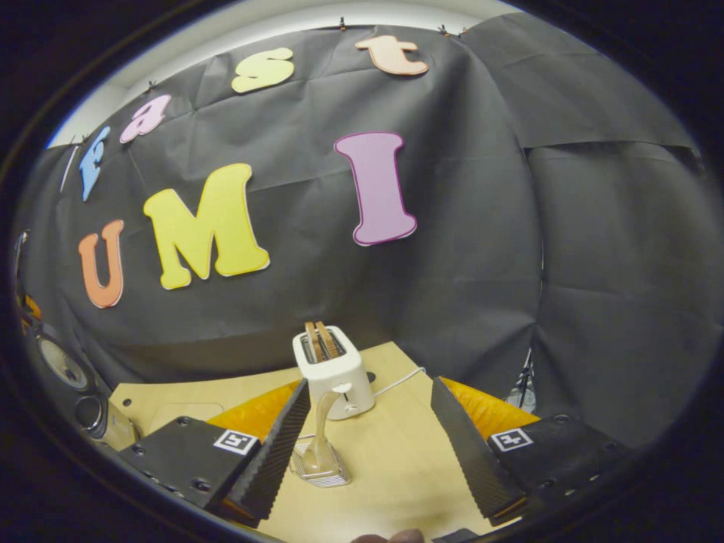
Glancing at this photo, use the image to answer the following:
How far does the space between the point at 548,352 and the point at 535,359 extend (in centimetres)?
6.8

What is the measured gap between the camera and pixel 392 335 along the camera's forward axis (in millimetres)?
715

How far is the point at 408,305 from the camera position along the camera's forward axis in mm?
677

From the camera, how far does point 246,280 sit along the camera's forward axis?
56.0 cm

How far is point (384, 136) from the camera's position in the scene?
518 mm

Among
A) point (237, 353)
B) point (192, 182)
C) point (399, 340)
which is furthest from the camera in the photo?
point (399, 340)

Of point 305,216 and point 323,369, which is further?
point 305,216

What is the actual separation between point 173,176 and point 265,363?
0.663 meters

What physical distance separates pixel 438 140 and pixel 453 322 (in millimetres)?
575

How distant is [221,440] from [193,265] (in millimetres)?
612

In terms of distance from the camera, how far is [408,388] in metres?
0.493

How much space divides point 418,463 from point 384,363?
1.118 feet

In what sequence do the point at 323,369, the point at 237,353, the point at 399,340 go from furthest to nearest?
the point at 399,340 > the point at 237,353 > the point at 323,369

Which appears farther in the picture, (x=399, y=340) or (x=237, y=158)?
(x=399, y=340)

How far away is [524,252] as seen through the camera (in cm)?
57.1

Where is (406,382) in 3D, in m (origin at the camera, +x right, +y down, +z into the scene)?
(0.103, 0.290, 0.516)

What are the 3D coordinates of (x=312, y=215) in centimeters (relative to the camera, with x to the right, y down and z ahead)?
(-11.2, -14.9, 55.2)

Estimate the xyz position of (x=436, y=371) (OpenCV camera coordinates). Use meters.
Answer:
(0.230, 0.342, 0.680)

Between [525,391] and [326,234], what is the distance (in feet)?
2.909

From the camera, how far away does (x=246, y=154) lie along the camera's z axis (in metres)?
0.517

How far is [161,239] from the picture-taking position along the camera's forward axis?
1.647 ft

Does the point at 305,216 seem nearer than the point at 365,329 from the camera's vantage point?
Yes

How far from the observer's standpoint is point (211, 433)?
60mm
